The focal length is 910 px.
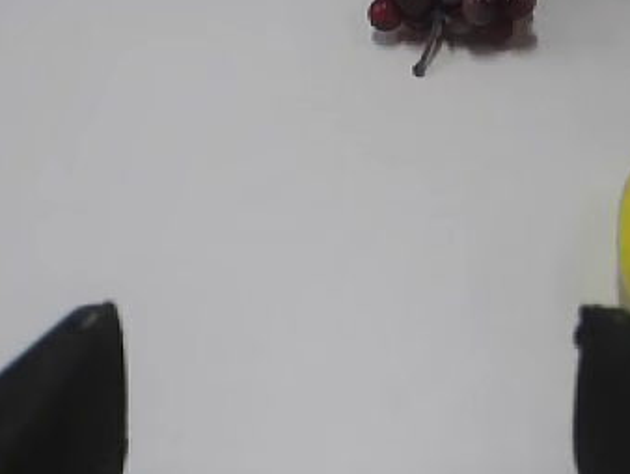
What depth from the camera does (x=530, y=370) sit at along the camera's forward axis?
1.124ft

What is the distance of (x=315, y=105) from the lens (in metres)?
0.415

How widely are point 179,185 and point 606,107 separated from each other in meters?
0.191

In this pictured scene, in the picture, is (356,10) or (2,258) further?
(356,10)

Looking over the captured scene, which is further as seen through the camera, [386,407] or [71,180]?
[71,180]

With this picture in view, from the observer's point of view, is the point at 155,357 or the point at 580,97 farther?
the point at 580,97

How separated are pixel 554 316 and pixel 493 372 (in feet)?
0.110

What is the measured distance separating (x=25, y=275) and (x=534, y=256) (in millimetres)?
205

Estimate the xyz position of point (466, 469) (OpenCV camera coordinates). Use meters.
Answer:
(0.052, 0.079, 0.327)

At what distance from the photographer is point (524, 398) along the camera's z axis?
33.8 centimetres

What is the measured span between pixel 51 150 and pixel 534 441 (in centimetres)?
23.8

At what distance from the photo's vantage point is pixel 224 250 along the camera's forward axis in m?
0.378

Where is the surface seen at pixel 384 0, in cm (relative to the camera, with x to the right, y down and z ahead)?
(3.2, -10.9, 41.5)

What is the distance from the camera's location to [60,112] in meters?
0.424

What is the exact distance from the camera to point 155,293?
370mm

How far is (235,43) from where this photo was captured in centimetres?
43.9

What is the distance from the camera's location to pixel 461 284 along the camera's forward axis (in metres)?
0.361

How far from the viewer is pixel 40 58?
1.459ft

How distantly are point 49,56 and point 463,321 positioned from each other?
0.239 meters

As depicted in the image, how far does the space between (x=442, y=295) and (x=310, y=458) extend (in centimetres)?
7.9

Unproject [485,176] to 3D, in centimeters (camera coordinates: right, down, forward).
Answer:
(7.2, -2.6, 38.7)
